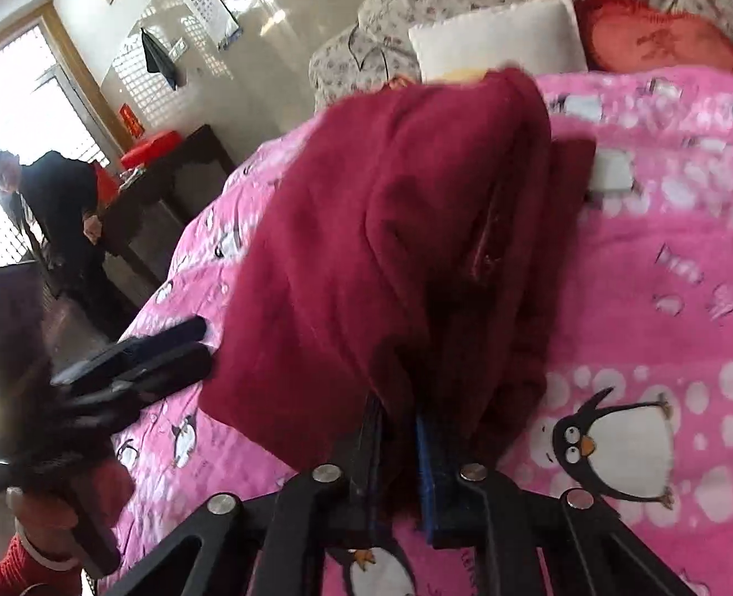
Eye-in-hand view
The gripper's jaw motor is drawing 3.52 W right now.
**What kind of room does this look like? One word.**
bedroom

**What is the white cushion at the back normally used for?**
resting your head or back

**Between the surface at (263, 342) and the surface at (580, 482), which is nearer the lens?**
the surface at (580, 482)

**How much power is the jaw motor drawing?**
3.52 W

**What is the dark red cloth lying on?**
pink penguin-print bedding

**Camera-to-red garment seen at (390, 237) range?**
12.2 centimetres

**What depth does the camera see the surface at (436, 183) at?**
13.0 centimetres

